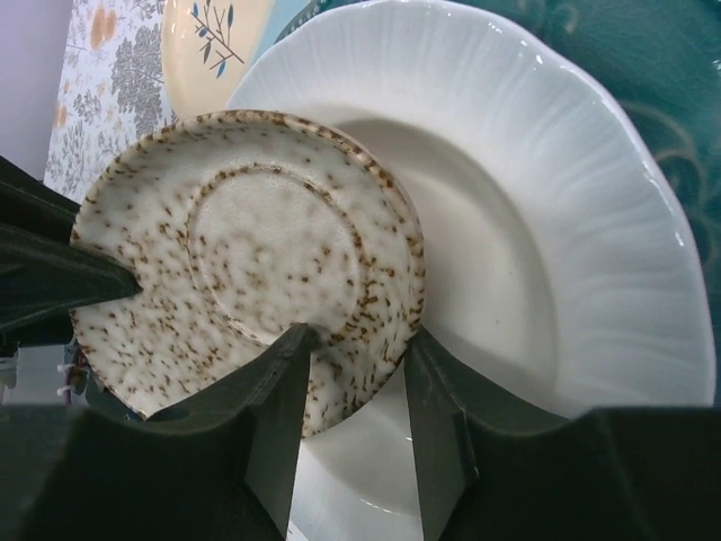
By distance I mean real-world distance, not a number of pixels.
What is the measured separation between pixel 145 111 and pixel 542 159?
1.327 ft

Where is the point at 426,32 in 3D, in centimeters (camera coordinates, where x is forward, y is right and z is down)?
(10.6, 1.6, -5.9)

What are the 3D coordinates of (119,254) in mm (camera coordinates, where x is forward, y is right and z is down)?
(167, -92, -8)

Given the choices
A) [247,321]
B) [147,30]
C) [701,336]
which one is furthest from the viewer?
[147,30]

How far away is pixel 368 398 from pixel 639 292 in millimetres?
81

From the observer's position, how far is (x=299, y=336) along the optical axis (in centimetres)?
12.6

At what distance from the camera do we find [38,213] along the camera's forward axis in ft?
0.545

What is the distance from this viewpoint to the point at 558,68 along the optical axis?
89mm

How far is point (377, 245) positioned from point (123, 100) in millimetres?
428

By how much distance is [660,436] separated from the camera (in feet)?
0.106

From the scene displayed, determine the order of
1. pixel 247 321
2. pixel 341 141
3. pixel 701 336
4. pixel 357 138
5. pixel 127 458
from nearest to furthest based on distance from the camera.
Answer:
pixel 127 458
pixel 701 336
pixel 341 141
pixel 357 138
pixel 247 321

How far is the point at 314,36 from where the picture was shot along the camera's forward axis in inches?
4.95

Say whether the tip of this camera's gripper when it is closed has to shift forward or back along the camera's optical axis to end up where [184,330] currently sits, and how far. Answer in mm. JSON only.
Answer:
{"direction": "forward", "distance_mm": 25}

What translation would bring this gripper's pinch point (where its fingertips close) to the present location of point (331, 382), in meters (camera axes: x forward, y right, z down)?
(0.003, -0.009, 0.018)

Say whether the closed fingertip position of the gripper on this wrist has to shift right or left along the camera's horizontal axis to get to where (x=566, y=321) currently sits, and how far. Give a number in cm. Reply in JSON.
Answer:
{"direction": "right", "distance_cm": 4.9}

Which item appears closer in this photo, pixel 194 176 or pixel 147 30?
pixel 194 176

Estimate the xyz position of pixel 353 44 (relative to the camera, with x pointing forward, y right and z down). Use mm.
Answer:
(120, -2, -63)

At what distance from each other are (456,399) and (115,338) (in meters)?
0.157

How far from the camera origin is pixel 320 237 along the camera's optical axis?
0.135 meters

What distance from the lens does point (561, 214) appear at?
9.7cm

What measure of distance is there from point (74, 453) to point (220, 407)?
0.045 metres

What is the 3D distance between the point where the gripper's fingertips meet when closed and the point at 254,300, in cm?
3.8

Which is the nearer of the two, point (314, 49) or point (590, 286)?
point (590, 286)

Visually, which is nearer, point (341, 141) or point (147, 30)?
point (341, 141)

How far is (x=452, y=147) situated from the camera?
114 mm

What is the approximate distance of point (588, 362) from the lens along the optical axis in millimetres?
98

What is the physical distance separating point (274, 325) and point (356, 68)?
0.090 m
